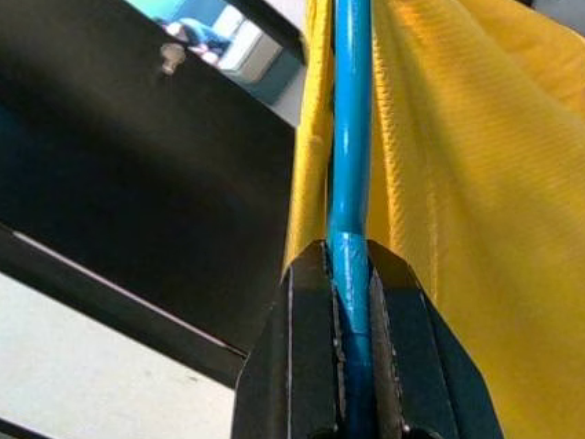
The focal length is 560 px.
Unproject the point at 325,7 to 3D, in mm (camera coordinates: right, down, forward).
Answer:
(7, -44, 112)

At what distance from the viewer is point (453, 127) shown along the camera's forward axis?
13.2 centimetres

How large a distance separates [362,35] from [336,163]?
2.7cm

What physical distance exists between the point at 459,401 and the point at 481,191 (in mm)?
73

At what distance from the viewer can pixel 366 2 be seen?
108 mm

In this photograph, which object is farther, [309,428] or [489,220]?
[489,220]

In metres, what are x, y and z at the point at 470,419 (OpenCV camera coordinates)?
(0.022, 0.025, 0.071)

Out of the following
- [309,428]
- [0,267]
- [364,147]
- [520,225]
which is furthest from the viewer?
[0,267]

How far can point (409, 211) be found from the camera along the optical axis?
0.120 m

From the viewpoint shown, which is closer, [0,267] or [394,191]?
[394,191]

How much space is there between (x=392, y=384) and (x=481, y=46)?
9.6 cm

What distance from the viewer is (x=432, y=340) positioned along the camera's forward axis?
78mm

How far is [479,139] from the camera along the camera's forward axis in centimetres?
13.5

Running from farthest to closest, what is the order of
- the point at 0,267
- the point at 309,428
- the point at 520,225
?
the point at 0,267 → the point at 520,225 → the point at 309,428

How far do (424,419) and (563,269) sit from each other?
3.66 inches

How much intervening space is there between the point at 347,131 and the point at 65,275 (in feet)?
4.026

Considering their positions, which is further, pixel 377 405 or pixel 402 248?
pixel 402 248

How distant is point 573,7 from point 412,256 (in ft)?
3.109

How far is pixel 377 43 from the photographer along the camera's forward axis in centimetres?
12.1

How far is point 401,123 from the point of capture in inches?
4.77

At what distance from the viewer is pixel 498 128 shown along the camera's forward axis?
0.137 meters

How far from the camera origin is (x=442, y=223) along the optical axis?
0.418 feet

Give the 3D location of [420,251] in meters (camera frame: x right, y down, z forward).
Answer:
(0.028, 0.007, 0.122)
